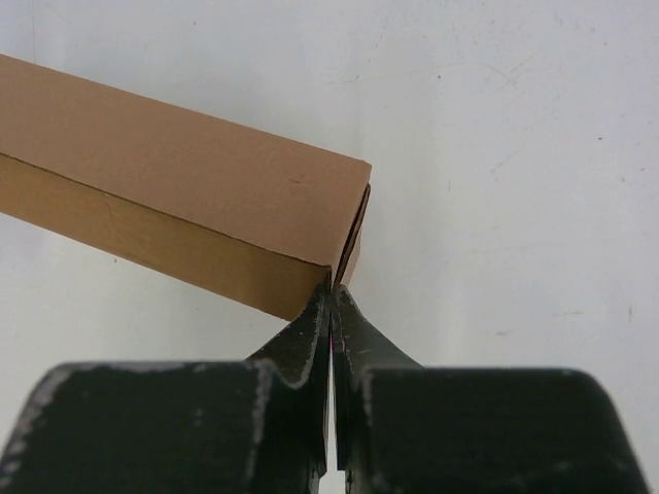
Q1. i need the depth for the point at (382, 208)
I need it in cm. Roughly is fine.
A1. I'd estimate 34 centimetres.

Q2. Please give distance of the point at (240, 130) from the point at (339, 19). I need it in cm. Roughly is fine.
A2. roughly 26 centimetres

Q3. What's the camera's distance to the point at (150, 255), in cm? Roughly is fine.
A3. The point at (150, 255) sits about 17 centimetres away.

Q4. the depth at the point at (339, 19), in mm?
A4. 366 millimetres, roughly.

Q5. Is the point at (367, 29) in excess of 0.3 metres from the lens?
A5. Yep

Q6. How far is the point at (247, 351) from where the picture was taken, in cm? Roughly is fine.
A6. The depth is 33 centimetres.

